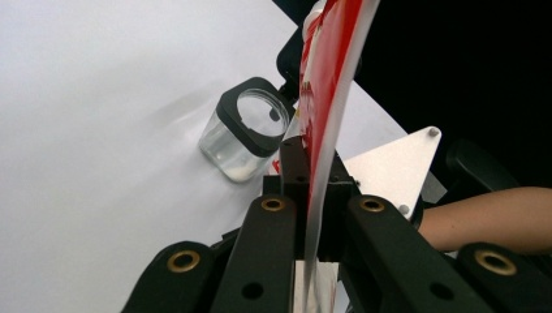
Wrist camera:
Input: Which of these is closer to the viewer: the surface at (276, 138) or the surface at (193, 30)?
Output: The surface at (276, 138).
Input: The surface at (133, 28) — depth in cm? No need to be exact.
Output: Approximately 35 cm.
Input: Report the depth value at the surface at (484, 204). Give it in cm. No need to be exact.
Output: Approximately 31 cm.
